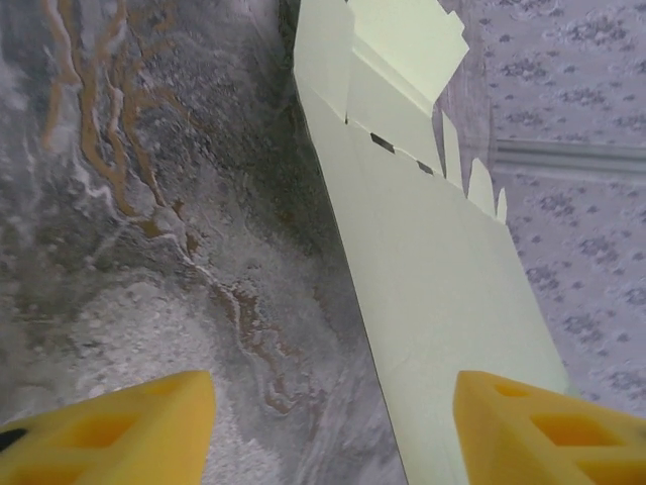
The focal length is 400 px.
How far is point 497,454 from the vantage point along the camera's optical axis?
2.76 inches

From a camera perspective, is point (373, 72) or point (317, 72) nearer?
point (317, 72)

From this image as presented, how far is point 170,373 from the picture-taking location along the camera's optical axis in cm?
12.3

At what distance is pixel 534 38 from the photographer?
40.5 cm

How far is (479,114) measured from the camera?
44.5 cm

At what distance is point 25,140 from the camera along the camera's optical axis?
79mm

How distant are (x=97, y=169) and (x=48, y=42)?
1.04 inches

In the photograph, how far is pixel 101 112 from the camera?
0.296 feet

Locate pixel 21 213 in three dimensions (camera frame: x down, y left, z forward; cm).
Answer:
(-0.6, 6.3, 8.0)

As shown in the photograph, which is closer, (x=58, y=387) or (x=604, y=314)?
(x=58, y=387)

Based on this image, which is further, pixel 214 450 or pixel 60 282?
pixel 214 450

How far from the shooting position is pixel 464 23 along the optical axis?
32.5 centimetres

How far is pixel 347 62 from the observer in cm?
17.3

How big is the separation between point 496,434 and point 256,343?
107mm

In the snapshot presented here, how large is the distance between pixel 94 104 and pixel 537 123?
606 millimetres

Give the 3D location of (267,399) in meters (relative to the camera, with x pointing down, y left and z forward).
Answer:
(0.069, 0.027, 0.175)

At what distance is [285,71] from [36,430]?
12.6cm

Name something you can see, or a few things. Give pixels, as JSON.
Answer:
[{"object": "paper box", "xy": [444, 303]}]
